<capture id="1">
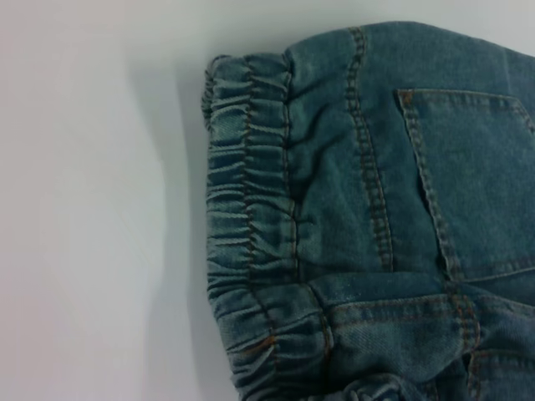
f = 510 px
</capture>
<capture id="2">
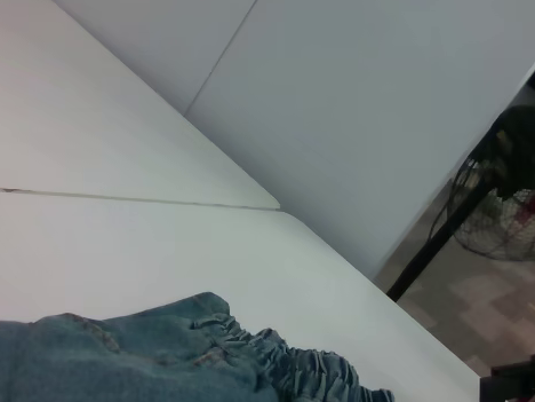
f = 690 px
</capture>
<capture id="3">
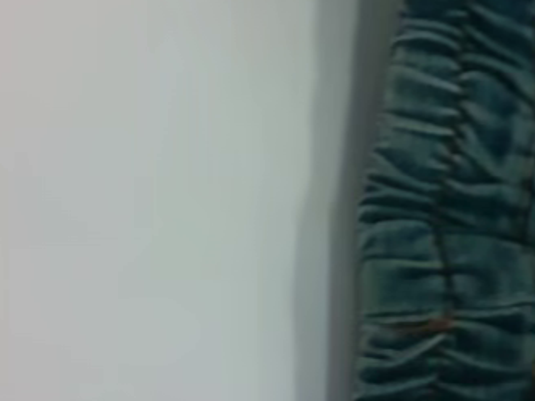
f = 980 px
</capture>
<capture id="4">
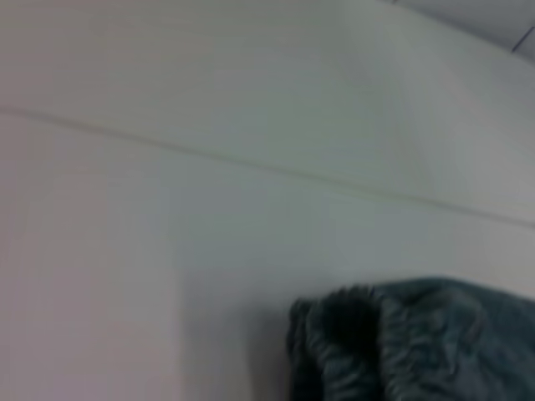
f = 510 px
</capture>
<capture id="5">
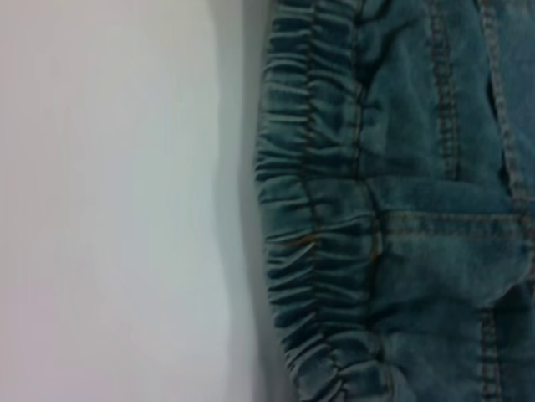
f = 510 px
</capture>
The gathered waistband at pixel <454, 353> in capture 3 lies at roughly 23.1 centimeters from the camera.
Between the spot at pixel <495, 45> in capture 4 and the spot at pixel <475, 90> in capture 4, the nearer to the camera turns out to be the spot at pixel <475, 90> in capture 4.
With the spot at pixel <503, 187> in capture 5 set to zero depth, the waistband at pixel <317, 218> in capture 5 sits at -5.5 centimeters.
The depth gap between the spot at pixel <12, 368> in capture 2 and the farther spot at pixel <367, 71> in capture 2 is 60.5 centimeters.
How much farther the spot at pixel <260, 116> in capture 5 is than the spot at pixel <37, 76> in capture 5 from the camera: 3.6 centimeters.
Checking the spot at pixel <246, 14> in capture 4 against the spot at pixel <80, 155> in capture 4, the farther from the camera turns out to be the spot at pixel <246, 14> in capture 4.
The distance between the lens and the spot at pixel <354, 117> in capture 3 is 24.1 centimeters.
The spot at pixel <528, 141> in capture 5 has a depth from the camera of 28.2 centimeters.
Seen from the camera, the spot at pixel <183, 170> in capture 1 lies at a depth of 24.3 centimeters.
